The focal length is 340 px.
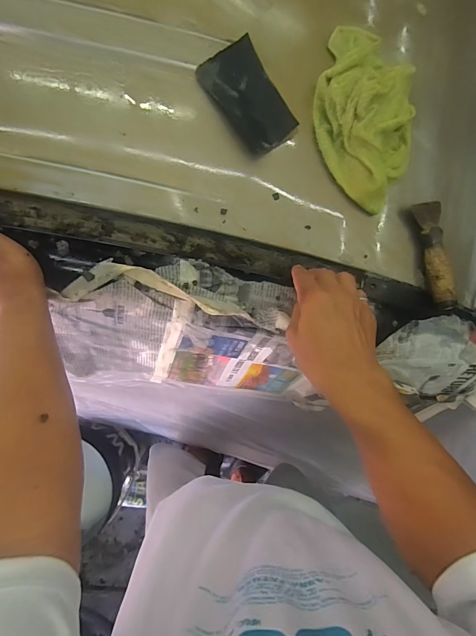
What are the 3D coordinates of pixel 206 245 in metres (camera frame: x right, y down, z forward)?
(-0.036, -0.084, 0.400)

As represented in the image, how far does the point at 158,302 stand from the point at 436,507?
1.071 feet

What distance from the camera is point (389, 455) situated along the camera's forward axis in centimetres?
29.9

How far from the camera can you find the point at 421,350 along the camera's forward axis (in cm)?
46.9

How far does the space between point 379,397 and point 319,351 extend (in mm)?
64

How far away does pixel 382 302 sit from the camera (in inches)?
18.08

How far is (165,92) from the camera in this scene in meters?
0.369

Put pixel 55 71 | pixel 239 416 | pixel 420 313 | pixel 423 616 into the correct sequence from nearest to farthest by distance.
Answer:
pixel 423 616 → pixel 55 71 → pixel 420 313 → pixel 239 416

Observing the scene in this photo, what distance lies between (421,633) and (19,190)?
506 millimetres

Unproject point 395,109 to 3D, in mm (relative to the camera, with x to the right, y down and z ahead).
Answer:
(178, -236, 390)

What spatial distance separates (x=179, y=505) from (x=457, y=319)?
463 millimetres

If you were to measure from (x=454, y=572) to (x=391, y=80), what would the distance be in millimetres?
477

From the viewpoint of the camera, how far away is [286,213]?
0.407 m

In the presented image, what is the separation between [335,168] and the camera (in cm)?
41.1

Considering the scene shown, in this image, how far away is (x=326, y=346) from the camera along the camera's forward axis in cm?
31.7

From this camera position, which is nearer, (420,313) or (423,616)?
(423,616)

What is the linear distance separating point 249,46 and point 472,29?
36.6 cm

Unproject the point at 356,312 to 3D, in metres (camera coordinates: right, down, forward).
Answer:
(0.114, -0.005, 0.329)

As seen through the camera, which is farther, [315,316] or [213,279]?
[213,279]

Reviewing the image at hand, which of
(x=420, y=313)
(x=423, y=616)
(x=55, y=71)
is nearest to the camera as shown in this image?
(x=423, y=616)

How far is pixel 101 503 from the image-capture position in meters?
0.908

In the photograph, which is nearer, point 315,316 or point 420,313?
point 315,316

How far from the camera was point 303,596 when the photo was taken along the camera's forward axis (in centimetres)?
27.8
